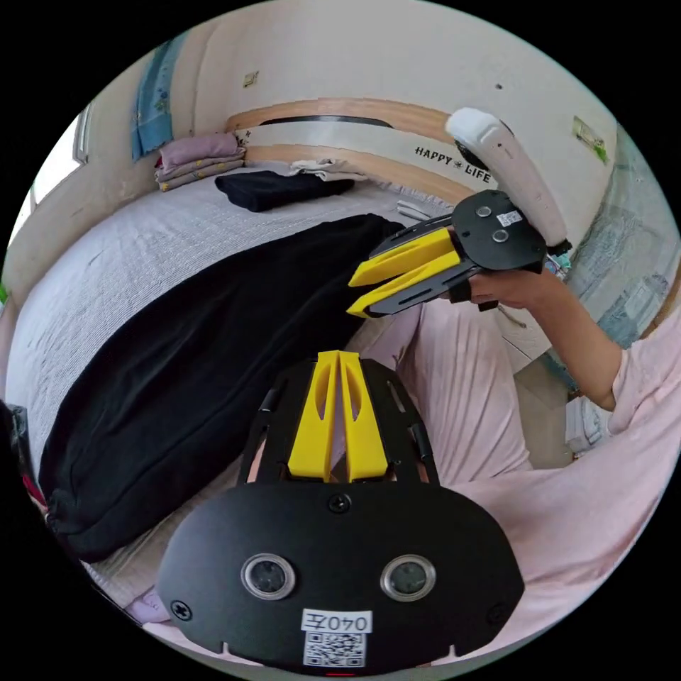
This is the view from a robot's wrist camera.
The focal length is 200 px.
Give me the direct distance from the surface at (x=345, y=219) to the surface at (x=390, y=209). In centimetres, please. Tell me briefly.
48.0 centimetres or so.
How far is the surface at (x=457, y=188) from where the picture was taken (centimetres)? Tell me briefly.
Approximately 74.7 centimetres.
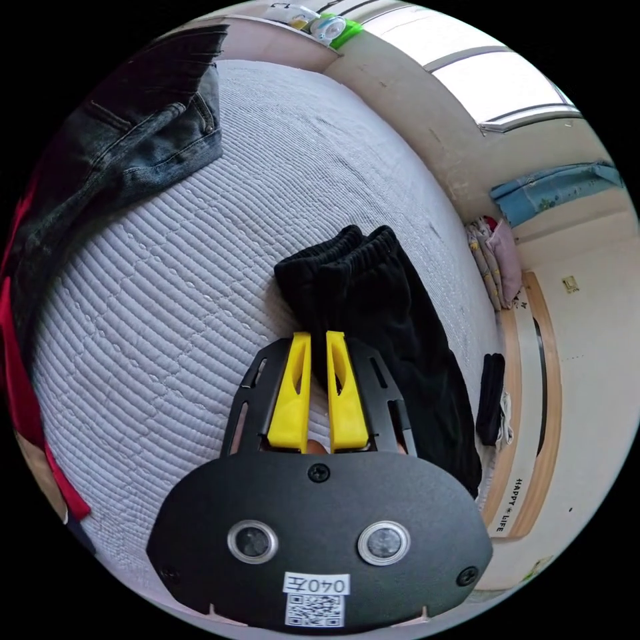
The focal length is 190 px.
Give me the direct distance from the surface at (x=303, y=160) to the surface at (x=240, y=311). In centimetres, please. Tell me briefly.
31.3 centimetres or so.
How far is the surface at (x=195, y=453) from where the picture was taken (centimetres)? Tell me briefly.
Approximately 11.8 centimetres.
